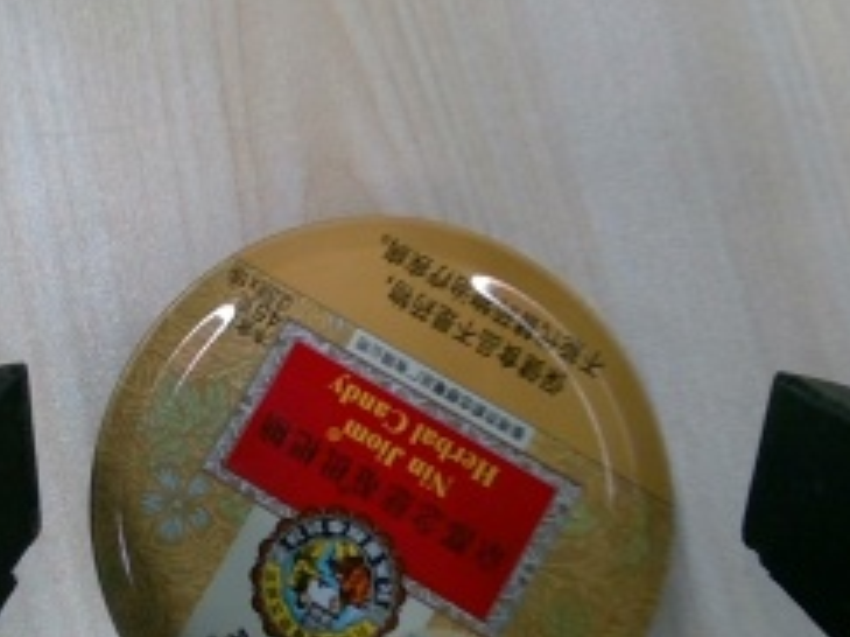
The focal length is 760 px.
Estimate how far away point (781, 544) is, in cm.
8.2
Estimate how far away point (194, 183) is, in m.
0.119
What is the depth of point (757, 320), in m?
0.114
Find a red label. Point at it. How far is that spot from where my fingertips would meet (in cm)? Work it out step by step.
Where the fingertips would meet: pixel (373, 380), depth ≈ 11.2 cm
Red label: pixel (344, 446), depth ≈ 9.1 cm
Forward = object depth - fingertip depth = 9.1 - 11.2 = -2.1 cm
Right of the fingertips ≈ -0.5 cm
Down from the fingertips ≈ 0.7 cm
Total distance = sqrt(forward^2 + right^2 + down^2) = sqrt((-2.1)^2 + (-0.5)^2 + 0.7^2) = 2.3 cm
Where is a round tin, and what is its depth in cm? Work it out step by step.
Location: (383, 474)
Opposite edges: (96, 486), (669, 486)
Span in pixels = 669 - 96 = 573 px
True span ≈ 6.9 cm
Distance = focal length * true span / span in pixels = 760 * 6.9 / 573 = 9.2 cm
